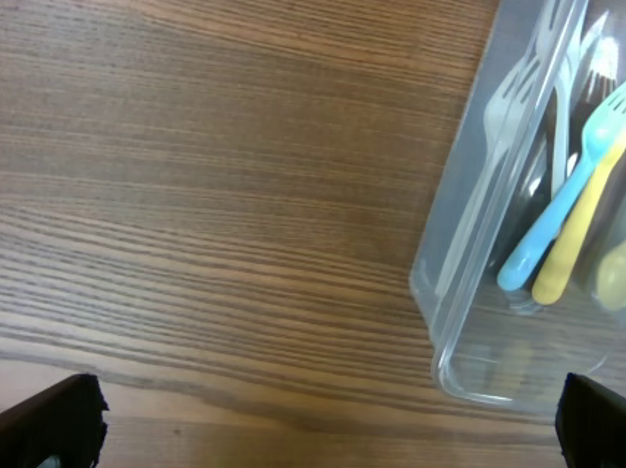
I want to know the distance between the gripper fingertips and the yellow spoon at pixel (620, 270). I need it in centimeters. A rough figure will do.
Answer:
33 cm.
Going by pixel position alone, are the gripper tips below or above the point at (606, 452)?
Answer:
The gripper tips appear above the point at (606, 452) in the image.
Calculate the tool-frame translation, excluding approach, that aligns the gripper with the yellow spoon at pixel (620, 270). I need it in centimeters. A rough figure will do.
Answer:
To line the gripper up with the yellow spoon at pixel (620, 270) in its own frame, it should move 21 cm right and 11 cm down.
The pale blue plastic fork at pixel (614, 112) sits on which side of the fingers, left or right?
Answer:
I'm going with right.
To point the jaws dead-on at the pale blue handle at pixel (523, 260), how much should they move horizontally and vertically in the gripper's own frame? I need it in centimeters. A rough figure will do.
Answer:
The gripper should go 13 cm right and 9 cm down.
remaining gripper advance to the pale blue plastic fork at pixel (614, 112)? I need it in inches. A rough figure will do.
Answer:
That'd be 10 in.
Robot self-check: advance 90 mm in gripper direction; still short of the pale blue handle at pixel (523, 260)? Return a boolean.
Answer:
true
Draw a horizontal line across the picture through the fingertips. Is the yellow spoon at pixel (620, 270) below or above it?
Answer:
In the picture, the yellow spoon at pixel (620, 270) is above the fingertips.
